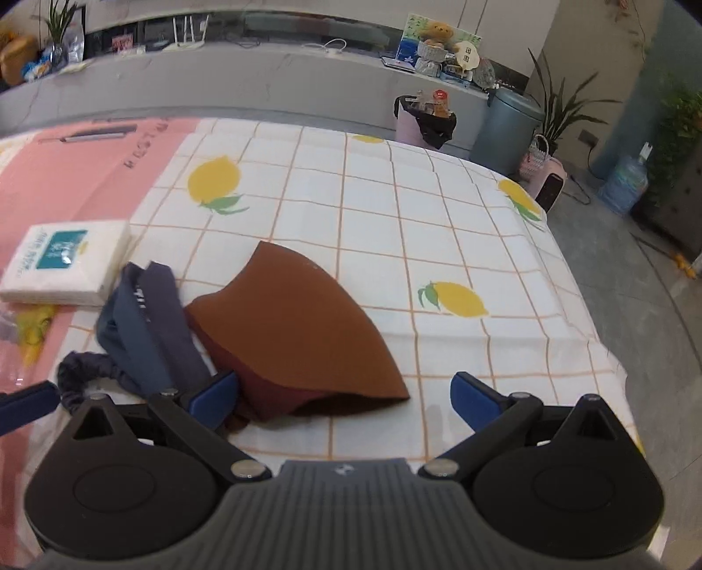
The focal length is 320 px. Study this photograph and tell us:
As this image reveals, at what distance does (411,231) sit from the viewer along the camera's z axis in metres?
0.249

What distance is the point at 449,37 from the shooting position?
1.121 meters

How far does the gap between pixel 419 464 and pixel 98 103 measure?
1.967 m

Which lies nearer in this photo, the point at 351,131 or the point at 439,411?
the point at 439,411

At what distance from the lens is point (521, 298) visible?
0.222 metres

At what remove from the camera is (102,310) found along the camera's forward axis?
15.6 centimetres

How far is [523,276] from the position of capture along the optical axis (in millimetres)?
239

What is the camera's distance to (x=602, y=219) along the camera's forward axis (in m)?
1.425

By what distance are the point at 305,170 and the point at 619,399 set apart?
326 mm

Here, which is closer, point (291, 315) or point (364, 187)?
point (291, 315)

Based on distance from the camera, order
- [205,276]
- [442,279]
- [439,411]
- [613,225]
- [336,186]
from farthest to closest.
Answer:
[613,225], [336,186], [442,279], [205,276], [439,411]

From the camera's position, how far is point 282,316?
170 mm

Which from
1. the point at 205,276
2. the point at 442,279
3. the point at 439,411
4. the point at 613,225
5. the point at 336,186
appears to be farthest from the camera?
the point at 613,225

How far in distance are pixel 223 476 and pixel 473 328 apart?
181mm

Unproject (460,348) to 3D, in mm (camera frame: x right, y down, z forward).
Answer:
(70, 31, 188)

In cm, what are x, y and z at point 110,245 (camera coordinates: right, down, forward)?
(-14.9, -3.3, 17.0)

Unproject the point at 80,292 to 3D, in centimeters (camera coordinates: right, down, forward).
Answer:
(-15.7, -0.3, 15.0)

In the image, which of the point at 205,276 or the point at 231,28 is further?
the point at 231,28

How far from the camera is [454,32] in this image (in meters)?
1.113

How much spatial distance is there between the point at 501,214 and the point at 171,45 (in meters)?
1.682

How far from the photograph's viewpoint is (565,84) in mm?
1226

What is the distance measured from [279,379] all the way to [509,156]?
4.741 ft

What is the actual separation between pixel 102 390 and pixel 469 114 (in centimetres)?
156.2
